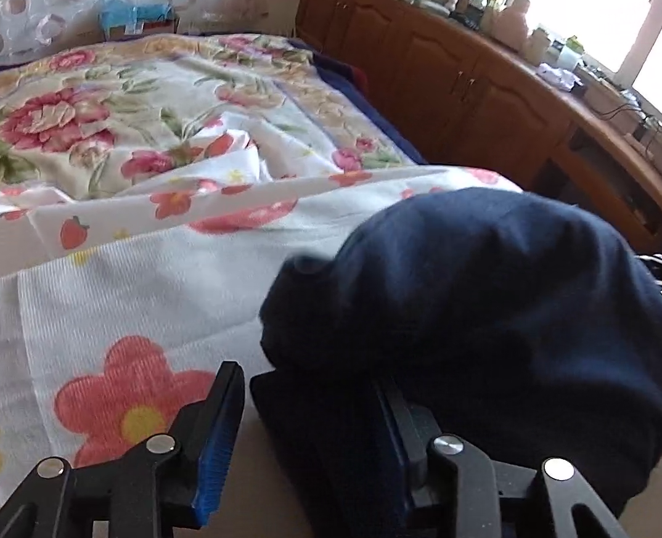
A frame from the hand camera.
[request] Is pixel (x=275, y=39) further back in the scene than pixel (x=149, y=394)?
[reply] yes
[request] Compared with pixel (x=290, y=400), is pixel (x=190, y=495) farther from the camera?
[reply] no
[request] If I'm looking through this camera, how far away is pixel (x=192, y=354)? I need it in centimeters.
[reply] 13.8 cm
